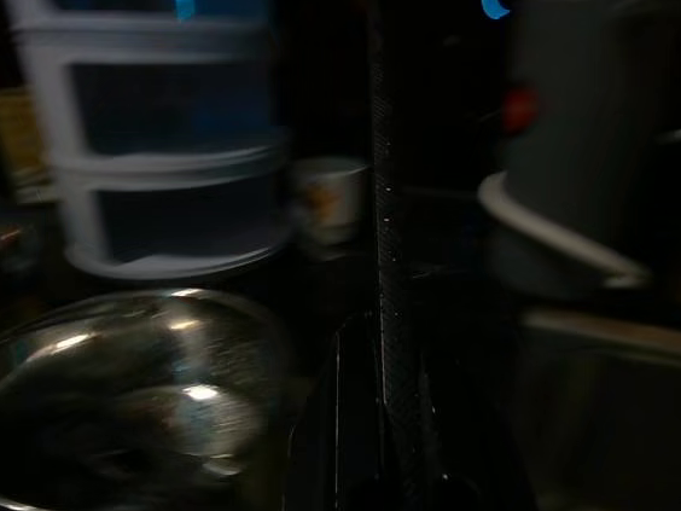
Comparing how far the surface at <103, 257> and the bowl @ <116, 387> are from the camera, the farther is the surface at <103, 257>.
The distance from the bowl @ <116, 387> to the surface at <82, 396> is 16 millimeters.
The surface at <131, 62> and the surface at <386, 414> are 399 millimeters apart.
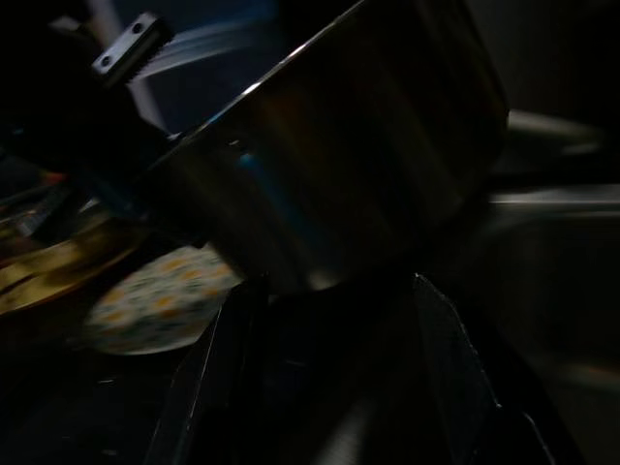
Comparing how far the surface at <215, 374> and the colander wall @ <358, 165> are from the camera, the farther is the colander wall @ <358, 165>.
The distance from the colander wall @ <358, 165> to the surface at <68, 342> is 272 millimeters.
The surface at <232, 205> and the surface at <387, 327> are 130 millimeters apart.
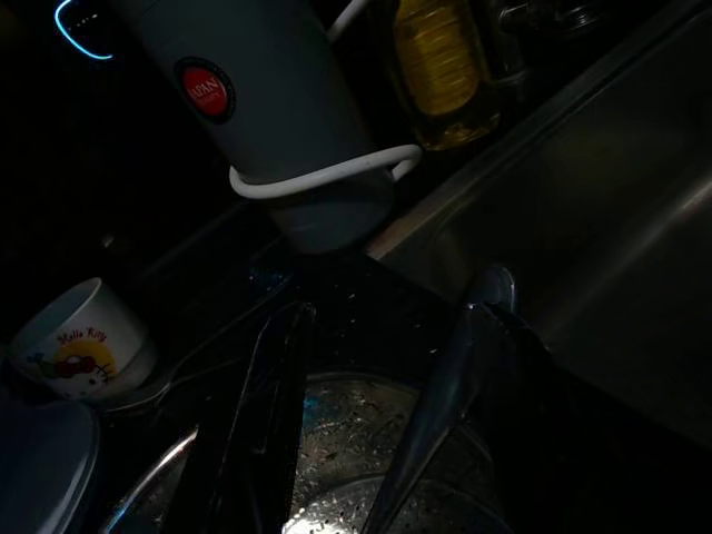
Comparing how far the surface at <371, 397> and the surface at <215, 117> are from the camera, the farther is the surface at <215, 117>.
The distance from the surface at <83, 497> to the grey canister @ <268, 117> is 269 millimeters.
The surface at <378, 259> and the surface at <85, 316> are 221 millimeters apart.
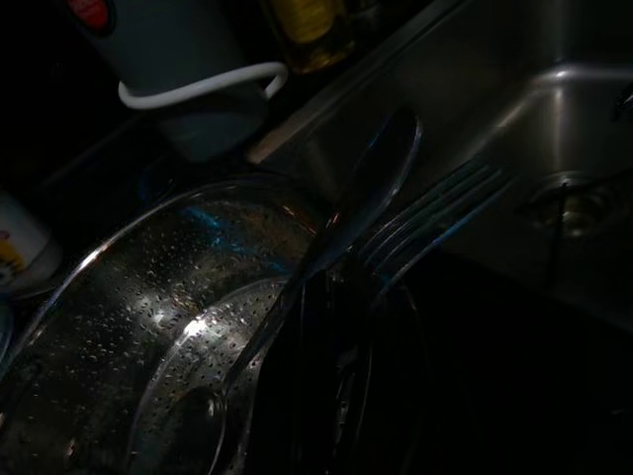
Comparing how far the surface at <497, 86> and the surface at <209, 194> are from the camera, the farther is the surface at <497, 86>.
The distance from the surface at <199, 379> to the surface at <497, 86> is 539 millimeters.
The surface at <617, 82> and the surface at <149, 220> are 612 millimeters apart.
